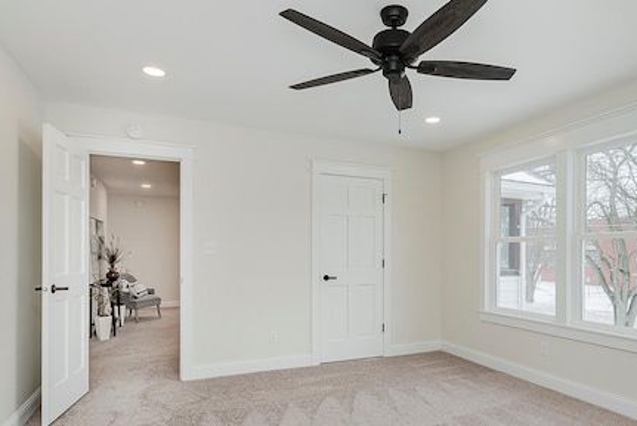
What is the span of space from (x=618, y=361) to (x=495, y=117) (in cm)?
228

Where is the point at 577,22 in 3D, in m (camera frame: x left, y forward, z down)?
(-1.43, 2.26, -1.04)

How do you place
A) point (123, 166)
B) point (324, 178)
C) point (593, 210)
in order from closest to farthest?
point (593, 210) → point (324, 178) → point (123, 166)

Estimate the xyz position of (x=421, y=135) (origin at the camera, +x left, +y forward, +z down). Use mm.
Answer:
(-1115, 4449, -813)

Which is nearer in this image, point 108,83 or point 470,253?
point 108,83

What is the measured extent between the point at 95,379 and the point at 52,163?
2.10 meters

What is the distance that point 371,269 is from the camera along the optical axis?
477 cm

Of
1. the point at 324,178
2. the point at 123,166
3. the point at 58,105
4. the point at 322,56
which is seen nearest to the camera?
the point at 322,56

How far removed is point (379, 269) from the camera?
480 cm

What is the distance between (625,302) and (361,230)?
2642 mm

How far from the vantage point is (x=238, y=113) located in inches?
157

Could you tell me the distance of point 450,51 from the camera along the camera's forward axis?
2629mm

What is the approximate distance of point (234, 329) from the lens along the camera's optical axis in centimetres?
419

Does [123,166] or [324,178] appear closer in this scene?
[324,178]

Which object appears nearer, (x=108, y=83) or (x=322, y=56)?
(x=322, y=56)

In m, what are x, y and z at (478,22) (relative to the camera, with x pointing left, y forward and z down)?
(-0.88, 2.31, -1.03)

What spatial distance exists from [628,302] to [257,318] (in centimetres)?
329

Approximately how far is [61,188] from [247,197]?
5.10 feet

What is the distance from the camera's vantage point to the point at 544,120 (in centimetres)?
366

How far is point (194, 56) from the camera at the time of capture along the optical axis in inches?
114

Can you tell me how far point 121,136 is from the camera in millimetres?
4024

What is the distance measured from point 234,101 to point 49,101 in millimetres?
1544

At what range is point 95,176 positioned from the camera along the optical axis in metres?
7.54
